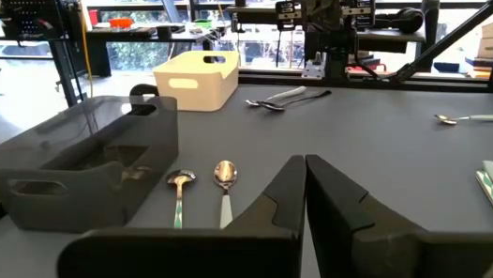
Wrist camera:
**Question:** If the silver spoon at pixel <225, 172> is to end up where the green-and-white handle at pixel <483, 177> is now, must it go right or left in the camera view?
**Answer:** right

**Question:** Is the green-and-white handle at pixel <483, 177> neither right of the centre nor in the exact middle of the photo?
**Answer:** no

